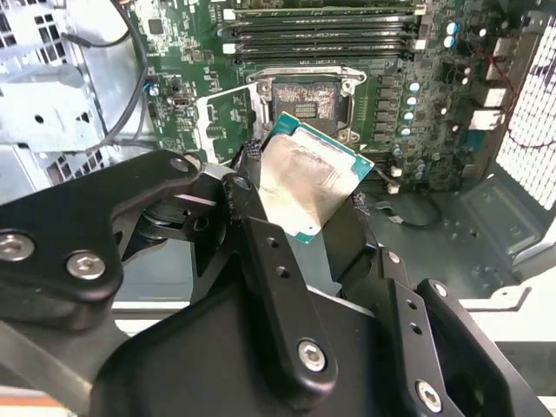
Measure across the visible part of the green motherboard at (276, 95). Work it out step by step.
True size ≈ 28.4 cm
Opposite edges: (148, 95), (472, 95)
Size in the image = 472 - 148 = 324 px
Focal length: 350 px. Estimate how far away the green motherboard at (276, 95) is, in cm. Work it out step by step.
Distance from the camera = focal length · true size / size in the image = 350 · 28.4 / 324 = 30.7 cm
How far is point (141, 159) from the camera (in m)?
0.096
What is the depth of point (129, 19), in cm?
26.6
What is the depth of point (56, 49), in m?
0.280
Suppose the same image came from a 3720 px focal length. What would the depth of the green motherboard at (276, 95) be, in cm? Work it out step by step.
Distance from the camera = focal length · true size / size in the image = 3720 · 28.4 / 324 = 326.1 cm
